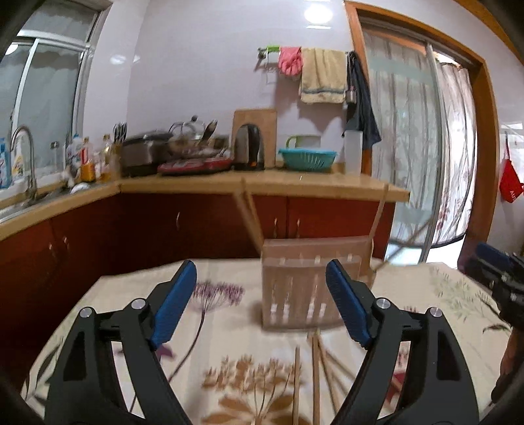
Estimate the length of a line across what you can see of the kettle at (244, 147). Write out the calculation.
Physical size ~ 14.1 cm
Edges: (233, 147), (263, 147)
Size in pixels = 263 - 233 = 30 px
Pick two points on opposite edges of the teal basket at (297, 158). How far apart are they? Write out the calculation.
Physical size ~ 25.3 cm
Edges: (279, 150), (331, 166)
Size in pixels = sqrt((331 - 279)**2 + (166 - 150)**2) = 54 px
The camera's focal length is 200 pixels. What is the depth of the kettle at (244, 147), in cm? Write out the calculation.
Distance = focal length * physical size / size in pixels = 200 * 14.1 / 30 = 94.0 cm
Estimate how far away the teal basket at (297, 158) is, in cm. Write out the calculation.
Distance = focal length * physical size / size in pixels = 200 * 25.3 / 54 = 93.7 cm
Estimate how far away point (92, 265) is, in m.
0.57
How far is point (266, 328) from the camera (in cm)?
29.7
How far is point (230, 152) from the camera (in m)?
0.99
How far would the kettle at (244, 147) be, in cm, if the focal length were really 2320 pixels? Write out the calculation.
Distance = focal length * physical size / size in pixels = 2320 * 14.1 / 30 = 1090.4 cm
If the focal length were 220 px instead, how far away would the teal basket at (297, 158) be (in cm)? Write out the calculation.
Distance = focal length * physical size / size in pixels = 220 * 25.3 / 54 = 103.1 cm
